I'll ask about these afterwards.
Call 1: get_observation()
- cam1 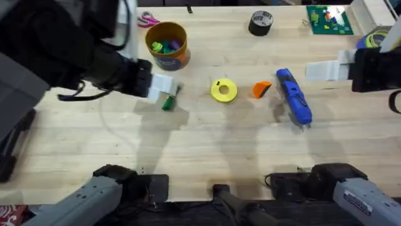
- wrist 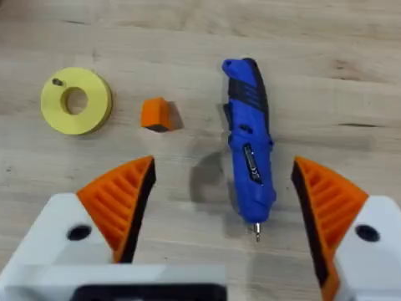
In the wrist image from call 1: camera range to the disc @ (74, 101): 17 in
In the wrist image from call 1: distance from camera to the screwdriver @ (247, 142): 15 in
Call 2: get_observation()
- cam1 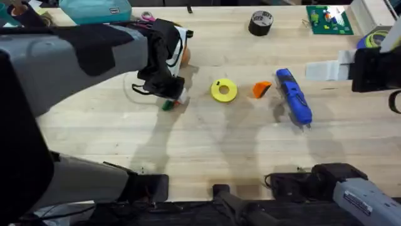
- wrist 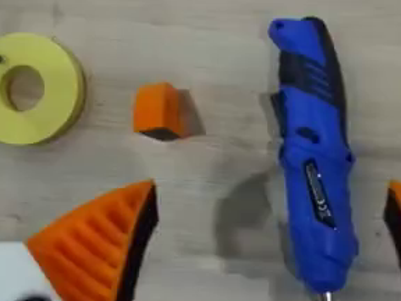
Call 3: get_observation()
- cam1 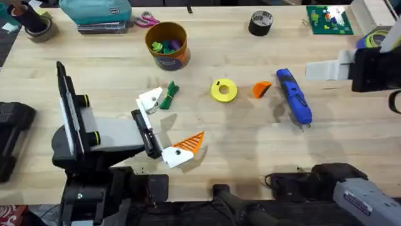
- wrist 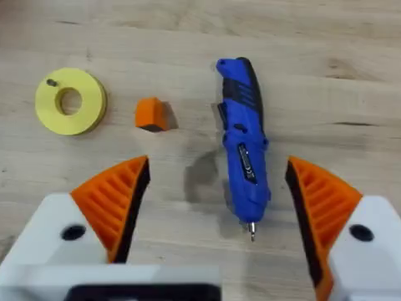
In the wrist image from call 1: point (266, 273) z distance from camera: 16 in
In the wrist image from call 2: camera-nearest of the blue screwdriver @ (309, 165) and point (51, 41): The blue screwdriver @ (309, 165)
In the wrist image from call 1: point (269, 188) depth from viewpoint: 14 in
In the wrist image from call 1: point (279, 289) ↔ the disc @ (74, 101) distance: 15 in
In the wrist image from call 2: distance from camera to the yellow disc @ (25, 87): 17 in
